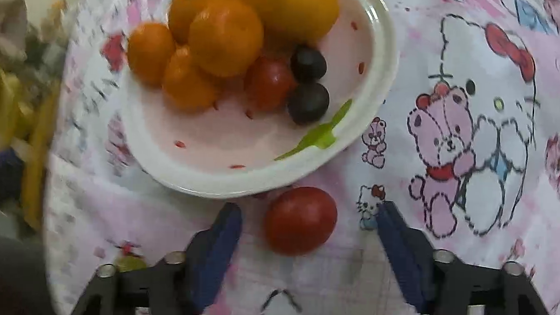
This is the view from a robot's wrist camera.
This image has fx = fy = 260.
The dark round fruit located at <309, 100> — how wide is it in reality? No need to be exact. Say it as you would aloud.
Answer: Twenty-four millimetres.
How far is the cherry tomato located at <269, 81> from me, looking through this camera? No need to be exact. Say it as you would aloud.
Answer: One hundred forty-one millimetres.
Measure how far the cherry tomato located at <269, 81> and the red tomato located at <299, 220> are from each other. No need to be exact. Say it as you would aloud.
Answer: Seventy-seven millimetres.
